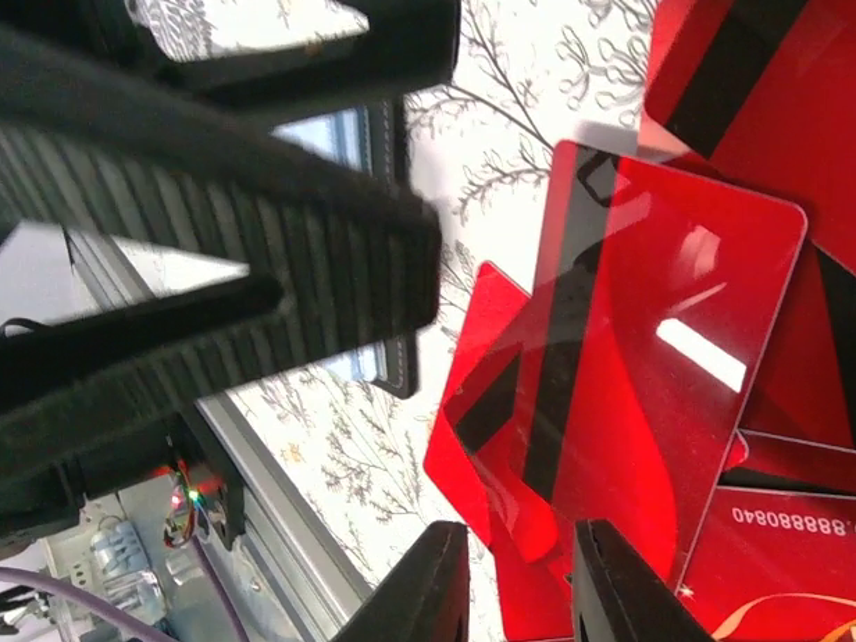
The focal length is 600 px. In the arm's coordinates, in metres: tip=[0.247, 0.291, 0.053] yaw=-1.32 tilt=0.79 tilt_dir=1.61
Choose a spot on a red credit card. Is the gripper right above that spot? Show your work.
Red credit card: at (819, 577)
Going straight down, the gripper lands at: (660, 467)
Error right in the picture: about 0.032 m
Error up in the picture: about -0.009 m
Picture right, in the arm's axes = (cos(yaw), sin(yaw)) = (cos(-1.32), sin(-1.32)) = (0.248, -0.969)
Picture up, in the arm's axes = (-sin(yaw), cos(yaw)) = (0.969, 0.248)
Move = error right * picture right + error up * picture up = 0.032 * (0.248, -0.969) + (-0.009) * (0.969, 0.248) = (-0.001, -0.033) m
Target = tip + move = (0.247, 0.291) + (-0.001, -0.033) = (0.246, 0.258) m
Distance to move = sqrt((-0.001)^2 + (-0.033)^2) = 0.033 m
Lined up (within 0.02 m)? 0.033 >= 0.02, so no
